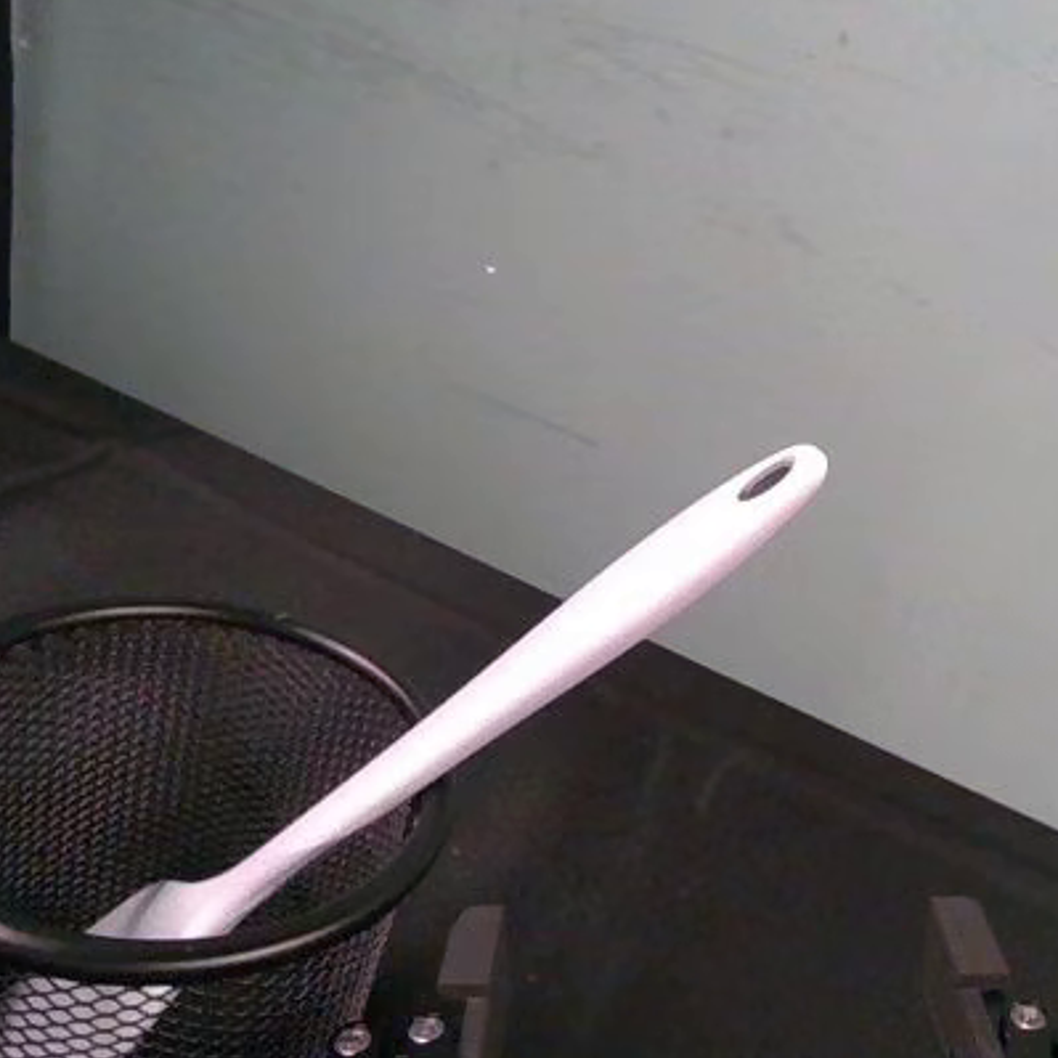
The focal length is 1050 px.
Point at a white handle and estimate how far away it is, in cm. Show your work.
Pixel: (727, 523)
Endpoints: (233, 897), (823, 454)
Size in pixels = √((823 − 233)² + (897 − 454)²) = 738 px
Real size ≈ 12.6 cm
Distance from the camera = focal length × real size ÷ size in pixels = 1050 × 12.6 ÷ 738 = 17.9 cm
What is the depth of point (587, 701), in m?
0.390
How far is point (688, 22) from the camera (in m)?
0.637
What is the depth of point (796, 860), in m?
0.350
